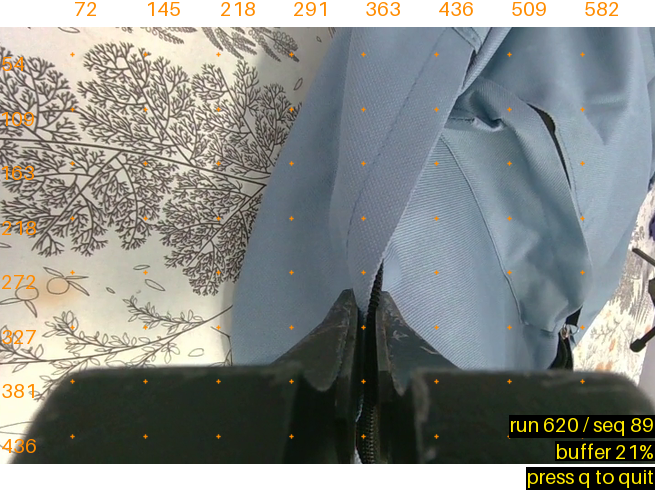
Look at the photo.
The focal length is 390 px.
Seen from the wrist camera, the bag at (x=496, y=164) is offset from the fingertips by 75 millimetres right.
